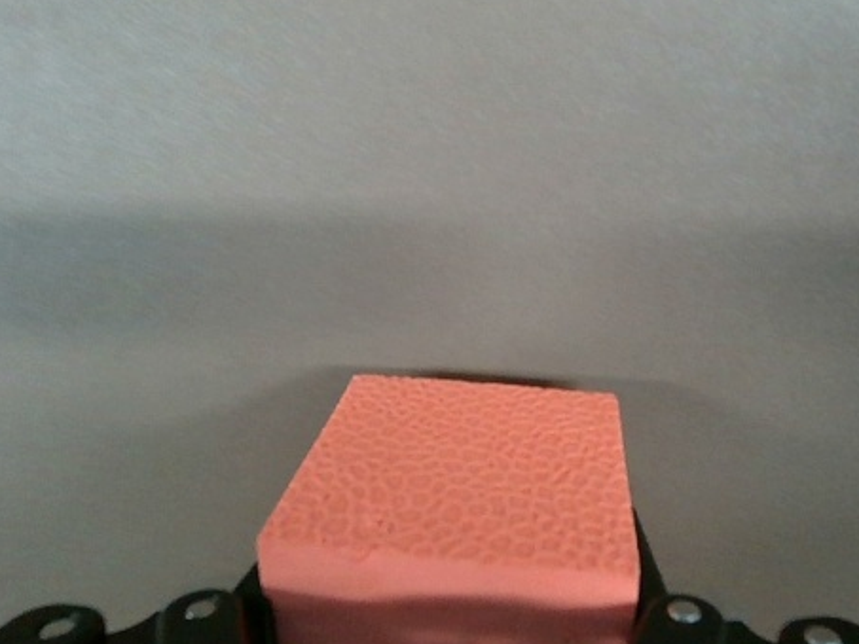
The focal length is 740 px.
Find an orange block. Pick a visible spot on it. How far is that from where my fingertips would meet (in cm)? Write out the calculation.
Where the fingertips would meet: at (468, 562), depth: about 16.4 cm
Orange block: at (452, 555), depth: about 11.3 cm
Forward = object depth - fingertip depth = 11.3 - 16.4 = -5.1 cm
Right of the fingertips: about 0.1 cm
Down from the fingertips: about -2.0 cm
Straight-line distance = sqrt(forward^2 + right^2 + down^2) = sqrt((-5.1)^2 + 0.1^2 + (-2.0)^2) = 5.5 cm
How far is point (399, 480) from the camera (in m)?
0.131
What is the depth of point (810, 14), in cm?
17.1
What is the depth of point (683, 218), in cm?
18.0
